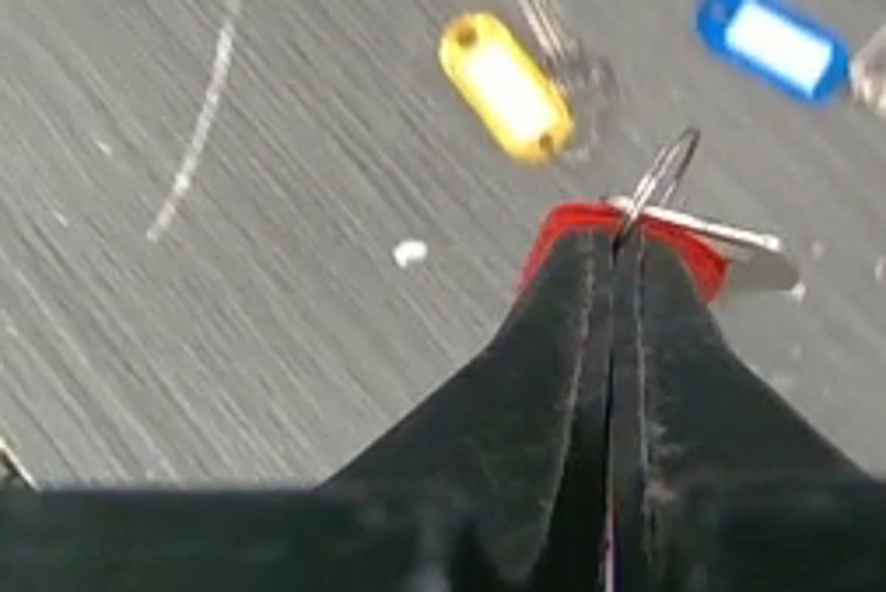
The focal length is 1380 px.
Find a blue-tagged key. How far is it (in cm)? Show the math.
Pixel: (747, 29)
Opposite edges: (701, 2), (845, 81)
Apparent span = √((845 - 701)² + (81 - 2)²) = 164 px
Physical span ≈ 4.9 cm
Distance from the camera = focal length × physical span / apparent span = 1380 × 4.9 / 164 = 41.2 cm
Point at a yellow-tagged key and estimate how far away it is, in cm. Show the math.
Pixel: (492, 68)
Opposite edges: (453, 22), (558, 153)
Apparent span = √((558 - 453)² + (153 - 22)²) = 168 px
Physical span ≈ 5.0 cm
Distance from the camera = focal length × physical span / apparent span = 1380 × 5.0 / 168 = 41.1 cm
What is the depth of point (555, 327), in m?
0.113
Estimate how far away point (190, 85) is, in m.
0.395
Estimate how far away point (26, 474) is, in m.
0.359
